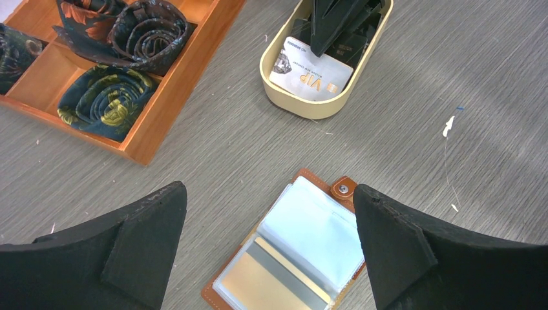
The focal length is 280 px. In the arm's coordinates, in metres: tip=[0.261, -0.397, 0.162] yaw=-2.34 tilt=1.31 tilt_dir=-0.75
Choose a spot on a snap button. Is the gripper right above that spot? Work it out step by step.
Snap button: at (343, 188)
Where the gripper would land: (282, 232)
Gap right in the image ≈ 0.059 m
Gap up in the image ≈ 0.037 m
Image right, in the arm's axes = (cos(yaw), sin(yaw)) = (cos(-2.34), sin(-2.34)) = (-0.696, -0.718)
Image up, in the arm's axes = (-sin(yaw), cos(yaw)) = (0.718, -0.696)
Move = gap right × image right + gap up × image up = 0.059 × (-0.696, -0.718) + 0.037 × (0.718, -0.696) = (-0.014, -0.068) m
Target = tip + move = (0.261, -0.397) + (-0.014, -0.068) = (0.247, -0.465) m
Length of the move = √((-0.014)² + (-0.068)²) = 0.069 m
Lined up (within 0.02 m)? 0.069 ≥ 0.02, so no
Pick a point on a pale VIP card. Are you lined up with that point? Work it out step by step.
Pale VIP card: at (310, 74)
Where the gripper would land: (282, 232)
Gap right in the image ≈ 0.037 m
Gap up in the image ≈ 0.173 m
Image right, in the arm's axes = (cos(yaw), sin(yaw)) = (cos(-2.34), sin(-2.34)) = (-0.696, -0.718)
Image up, in the arm's axes = (-sin(yaw), cos(yaw)) = (0.718, -0.696)
Move = gap right × image right + gap up × image up = 0.037 × (-0.696, -0.718) + 0.173 × (0.718, -0.696) = (0.098, -0.147) m
Target = tip + move = (0.261, -0.397) + (0.098, -0.147) = (0.359, -0.544) m
Length of the move = √(0.098² + (-0.147)²) = 0.177 m
Lined up (within 0.02 m)? 0.177 ≥ 0.02, so no
